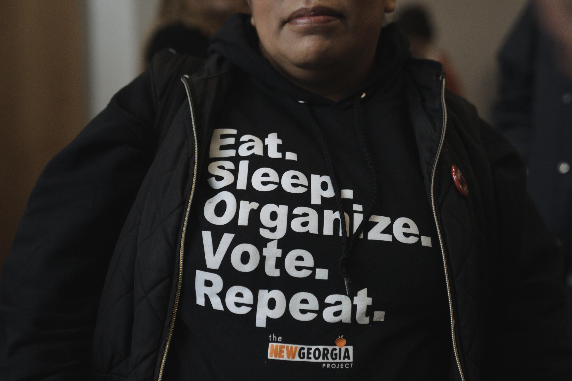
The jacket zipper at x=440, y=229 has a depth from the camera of 0.847 meters.
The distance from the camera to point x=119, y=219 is 0.877 meters.
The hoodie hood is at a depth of 0.896 meters.
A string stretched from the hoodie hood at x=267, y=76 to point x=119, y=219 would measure 0.220 meters.
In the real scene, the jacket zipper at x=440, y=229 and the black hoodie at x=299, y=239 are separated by 0.147 meters, point to point.
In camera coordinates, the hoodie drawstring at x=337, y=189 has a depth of 0.842 meters.
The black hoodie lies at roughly 0.820 meters from the camera.
